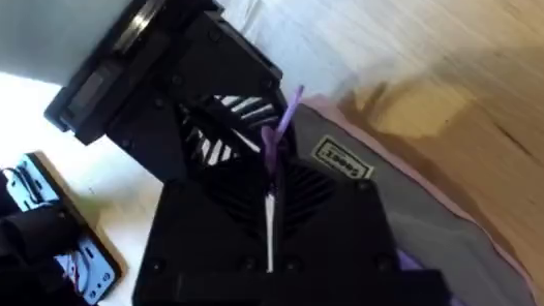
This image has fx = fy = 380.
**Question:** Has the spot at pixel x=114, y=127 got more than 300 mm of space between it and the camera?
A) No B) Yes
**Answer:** A)

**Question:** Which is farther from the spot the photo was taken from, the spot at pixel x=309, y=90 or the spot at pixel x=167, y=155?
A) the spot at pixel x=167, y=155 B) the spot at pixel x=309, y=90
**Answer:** B)

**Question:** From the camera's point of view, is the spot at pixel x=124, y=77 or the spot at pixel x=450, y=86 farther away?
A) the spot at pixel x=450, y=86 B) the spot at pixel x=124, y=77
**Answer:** A)

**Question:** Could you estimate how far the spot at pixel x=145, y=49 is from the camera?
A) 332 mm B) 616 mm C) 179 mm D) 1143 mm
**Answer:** C)

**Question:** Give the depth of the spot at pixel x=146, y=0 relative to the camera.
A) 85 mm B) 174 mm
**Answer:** B)

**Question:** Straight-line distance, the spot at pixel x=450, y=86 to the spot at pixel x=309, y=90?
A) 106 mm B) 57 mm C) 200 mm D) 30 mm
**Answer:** A)

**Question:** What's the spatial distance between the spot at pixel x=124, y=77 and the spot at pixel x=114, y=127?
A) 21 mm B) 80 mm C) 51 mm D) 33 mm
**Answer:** D)

